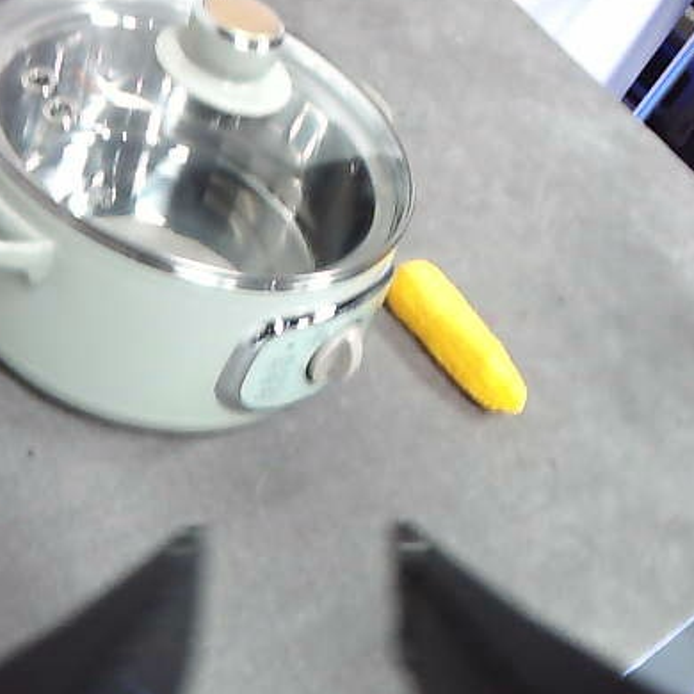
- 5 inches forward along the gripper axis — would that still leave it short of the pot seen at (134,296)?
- yes
